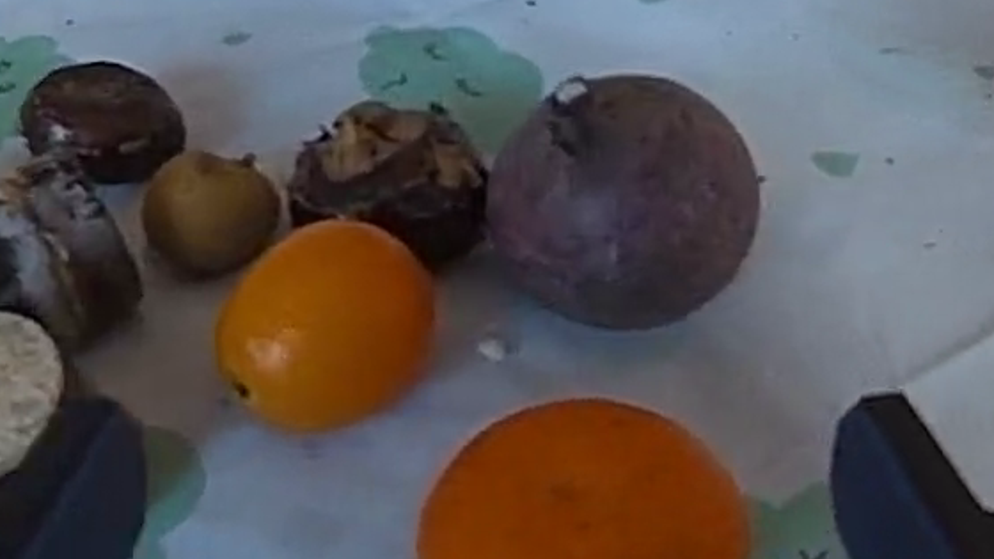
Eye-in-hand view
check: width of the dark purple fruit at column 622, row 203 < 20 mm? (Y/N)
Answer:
N.
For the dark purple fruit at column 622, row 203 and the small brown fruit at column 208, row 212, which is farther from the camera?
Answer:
small brown fruit
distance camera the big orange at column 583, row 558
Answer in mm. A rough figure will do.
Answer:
132
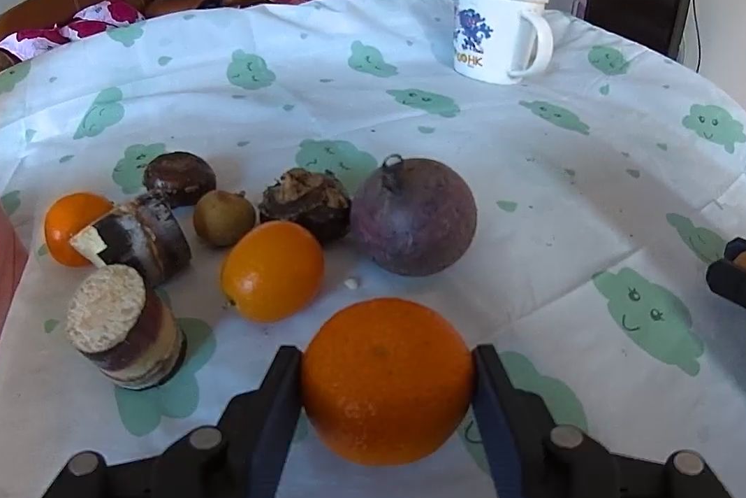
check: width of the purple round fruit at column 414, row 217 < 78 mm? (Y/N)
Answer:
Y.
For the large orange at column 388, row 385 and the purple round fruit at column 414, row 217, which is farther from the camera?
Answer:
purple round fruit
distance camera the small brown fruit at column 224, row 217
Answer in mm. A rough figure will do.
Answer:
178
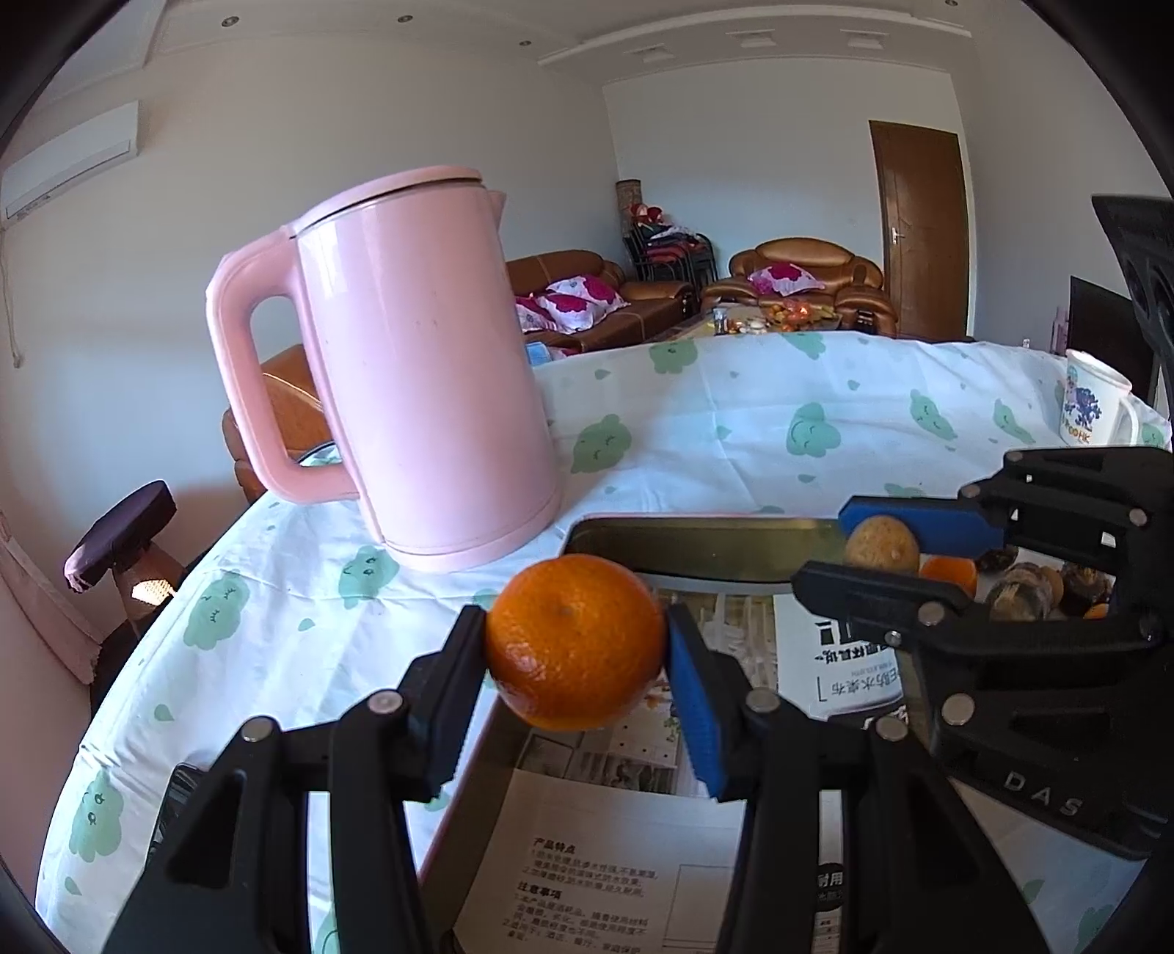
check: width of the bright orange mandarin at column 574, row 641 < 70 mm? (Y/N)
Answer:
Y.
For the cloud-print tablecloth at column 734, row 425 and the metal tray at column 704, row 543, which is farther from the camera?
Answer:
cloud-print tablecloth
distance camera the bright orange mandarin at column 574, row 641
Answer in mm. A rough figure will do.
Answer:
97
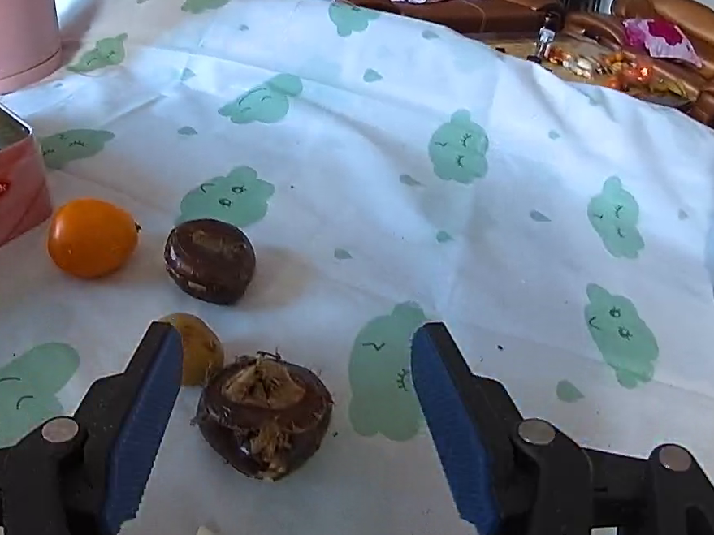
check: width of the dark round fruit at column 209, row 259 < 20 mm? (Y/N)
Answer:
N.
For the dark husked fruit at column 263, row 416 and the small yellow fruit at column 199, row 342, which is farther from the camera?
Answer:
small yellow fruit
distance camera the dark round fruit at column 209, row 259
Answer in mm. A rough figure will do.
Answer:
201
